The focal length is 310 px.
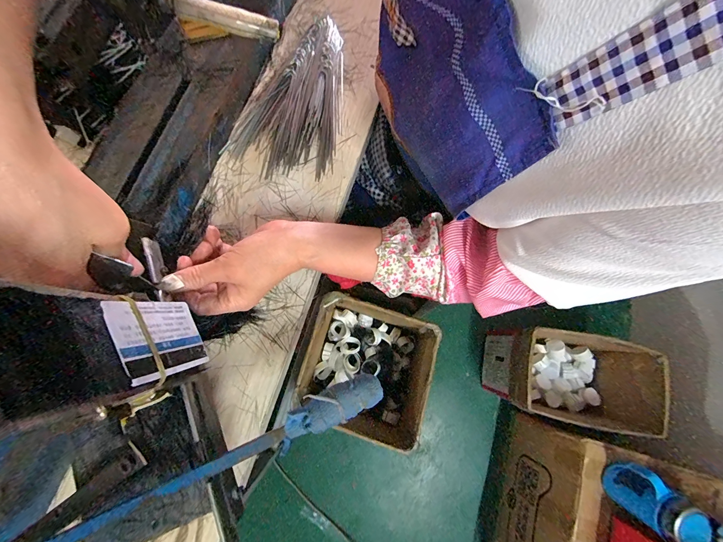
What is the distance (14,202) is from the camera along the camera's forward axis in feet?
0.496

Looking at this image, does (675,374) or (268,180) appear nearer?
(268,180)

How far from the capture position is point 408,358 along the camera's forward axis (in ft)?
3.016

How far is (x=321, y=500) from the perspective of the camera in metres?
0.864

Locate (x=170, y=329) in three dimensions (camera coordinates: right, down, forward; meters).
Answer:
(-0.142, 0.044, 0.229)

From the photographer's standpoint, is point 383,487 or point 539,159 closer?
point 539,159

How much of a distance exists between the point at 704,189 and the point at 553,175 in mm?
66

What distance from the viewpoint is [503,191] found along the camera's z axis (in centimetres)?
21.8

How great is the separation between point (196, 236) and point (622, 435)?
1.007m

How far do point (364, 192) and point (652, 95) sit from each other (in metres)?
0.329

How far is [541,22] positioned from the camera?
151mm

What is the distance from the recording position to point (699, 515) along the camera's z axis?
0.539 metres

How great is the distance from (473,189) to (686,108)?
0.121 meters

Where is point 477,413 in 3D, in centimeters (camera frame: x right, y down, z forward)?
(35.5, 43.9, 94.1)

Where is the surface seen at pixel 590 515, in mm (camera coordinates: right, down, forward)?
(478, 510, 640)

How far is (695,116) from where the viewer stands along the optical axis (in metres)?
0.130

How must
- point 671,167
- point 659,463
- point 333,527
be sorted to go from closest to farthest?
point 671,167, point 659,463, point 333,527

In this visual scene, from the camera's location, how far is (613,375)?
3.113ft

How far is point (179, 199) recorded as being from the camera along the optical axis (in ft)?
1.082

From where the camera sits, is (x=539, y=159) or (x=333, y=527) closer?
(x=539, y=159)

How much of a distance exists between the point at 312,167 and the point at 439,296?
21.6 cm

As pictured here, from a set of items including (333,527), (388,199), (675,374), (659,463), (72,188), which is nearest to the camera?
(72,188)

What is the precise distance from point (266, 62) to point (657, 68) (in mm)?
417
